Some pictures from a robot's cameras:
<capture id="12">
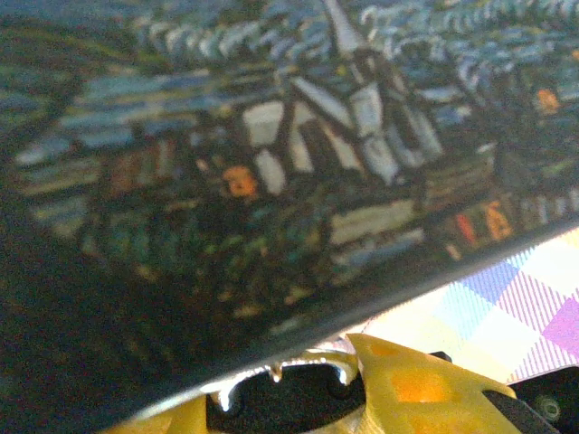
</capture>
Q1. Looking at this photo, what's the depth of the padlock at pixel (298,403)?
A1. approximately 6.0 centimeters

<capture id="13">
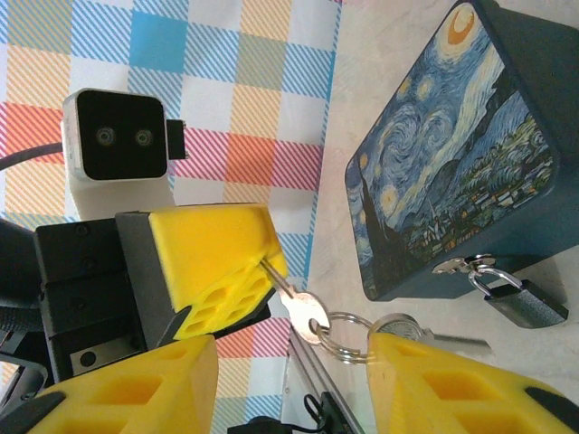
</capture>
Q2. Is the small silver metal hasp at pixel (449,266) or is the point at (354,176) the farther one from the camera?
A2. the point at (354,176)

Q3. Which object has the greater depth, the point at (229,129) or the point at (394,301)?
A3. the point at (229,129)

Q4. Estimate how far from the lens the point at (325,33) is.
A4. approximately 64.9 centimeters

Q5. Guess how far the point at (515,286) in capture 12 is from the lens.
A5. approximately 70.0 centimeters

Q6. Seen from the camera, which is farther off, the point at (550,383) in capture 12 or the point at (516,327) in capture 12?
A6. the point at (516,327) in capture 12

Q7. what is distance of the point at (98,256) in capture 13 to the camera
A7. approximately 15.1 centimeters

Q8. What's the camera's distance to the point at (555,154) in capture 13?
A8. approximately 13.7 centimeters

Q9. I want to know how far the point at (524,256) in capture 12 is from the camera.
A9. approximately 70.7 centimeters

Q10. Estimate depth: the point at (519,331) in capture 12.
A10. approximately 67.5 centimeters

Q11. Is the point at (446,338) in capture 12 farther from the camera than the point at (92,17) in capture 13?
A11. yes

